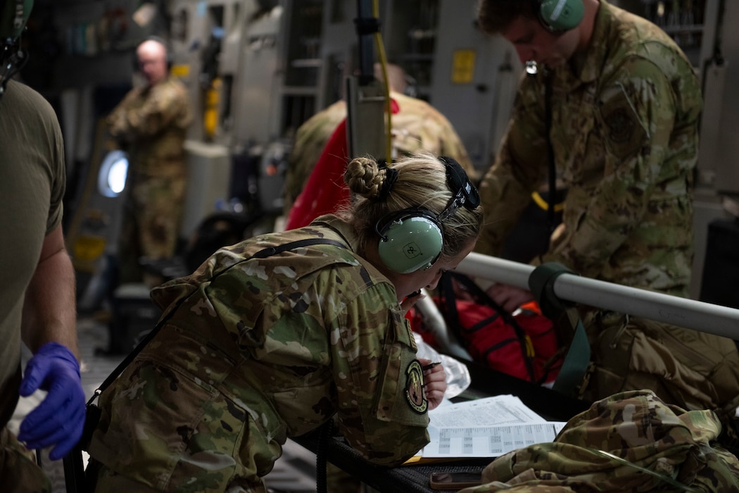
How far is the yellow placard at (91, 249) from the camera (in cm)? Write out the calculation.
Edge pixels: (73, 248), (104, 248)
True size ≈ 25.3 cm
Size in the image = 104 - 73 = 31 px
Focal length ≈ 810 px
Distance from the camera = focal length × true size / size in the image = 810 × 25.3 / 31 = 661.1 cm
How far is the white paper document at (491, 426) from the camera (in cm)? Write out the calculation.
Edge pixels: (420, 451), (564, 425)
True size ≈ 29.5 cm
Size in the image = √((564 - 420)² + (451 - 425)²) = 146 px
Distance from the camera = focal length × true size / size in the image = 810 × 29.5 / 146 = 163.7 cm
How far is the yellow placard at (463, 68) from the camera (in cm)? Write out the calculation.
Edge pixels: (464, 48), (462, 83)
True size ≈ 18.9 cm
Size in the image = √((464 - 462)² + (83 - 48)²) = 35 px
Distance from the camera = focal length × true size / size in the image = 810 × 18.9 / 35 = 437.4 cm
